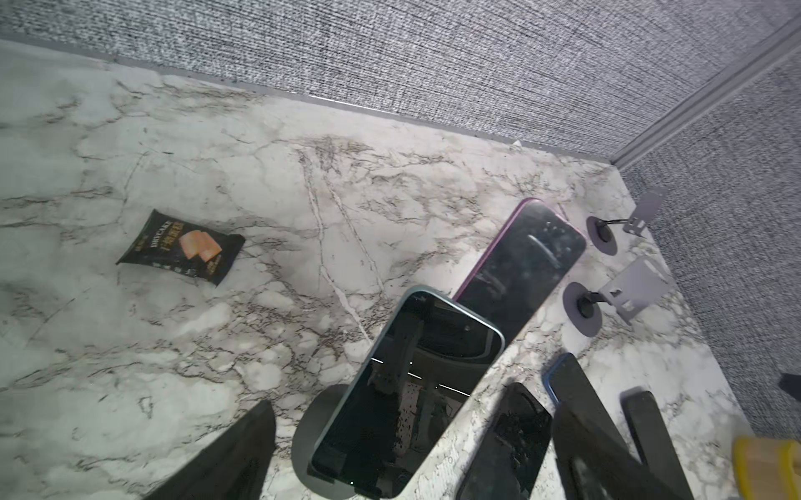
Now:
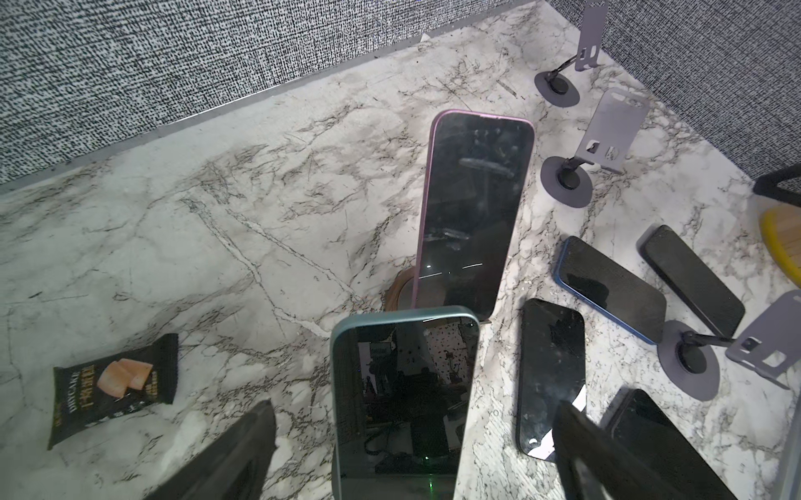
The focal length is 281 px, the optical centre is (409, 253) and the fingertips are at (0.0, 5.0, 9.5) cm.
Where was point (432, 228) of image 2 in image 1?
[485, 270]
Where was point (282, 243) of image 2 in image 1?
[350, 222]
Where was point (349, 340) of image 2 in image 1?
[409, 305]
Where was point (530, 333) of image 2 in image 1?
[506, 410]
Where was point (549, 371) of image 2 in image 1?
[509, 453]
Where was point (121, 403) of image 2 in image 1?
[184, 262]
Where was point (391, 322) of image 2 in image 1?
[448, 304]
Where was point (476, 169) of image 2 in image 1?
[535, 248]
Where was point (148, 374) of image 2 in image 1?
[216, 254]
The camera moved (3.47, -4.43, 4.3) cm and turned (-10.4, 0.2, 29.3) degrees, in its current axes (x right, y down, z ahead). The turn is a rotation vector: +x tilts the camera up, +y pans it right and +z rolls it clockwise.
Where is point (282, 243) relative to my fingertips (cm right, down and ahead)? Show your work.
Match in image 1: (350, 222)
Lens distortion: small
Corrected for the turn = (350, 222) rotated by (10.4, -0.2, -29.3) degrees = (327, 206)
Disparity in x = 327 - 282 = 45 px
Pixels from centre = 327 - 409 = -82 px
Depth = (focal length × move right - pixels from centre × move ahead) / disparity = (281 × 3.47 - (-82) × 4.3) / 45 = (975.07 - (-352.6)) / 45 = 1327.67 / 45 = 29.5 cm
Right of the camera = (x - centre x) × depth / focal length = (282 - 409) × 29.5 / 281 = -13.3 cm
Down from the camera = (y - centre y) × depth / focal length = (243 - 253) × 29.5 / 281 = -1.0 cm
Offset = (right, down, depth) - fingertips = (-13.3, -1.0, 29.5) - (0.0, 5.0, 9.5) = (-13.3, -6.0, 20.0) cm
Between the fingers? no
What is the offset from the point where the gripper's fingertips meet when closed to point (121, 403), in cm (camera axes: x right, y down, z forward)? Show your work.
Match in image 1: (184, 262)
Lens distortion: small
Corrected for the turn = (184, 262) rotated by (10.4, -0.2, -29.3) degrees = (208, 320)
Disparity in x = 208 - 121 = 87 px
Pixels from centre = 208 - 409 = -201 px
Depth = (focal length × move right - pixels from centre × move ahead) / disparity = (281 × 3.47 - (-201) × 4.3) / 87 = (975.07 - (-864.3)) / 87 = 1839.37 / 87 = 21.1 cm
Right of the camera ≈ -21.8 cm
Down from the camera ≈ 10.5 cm
Offset = (right, down, depth) - fingertips = (-21.8, 10.5, 21.1) - (0.0, 5.0, 9.5) = (-21.8, 5.5, 11.6) cm
Between the fingers? no
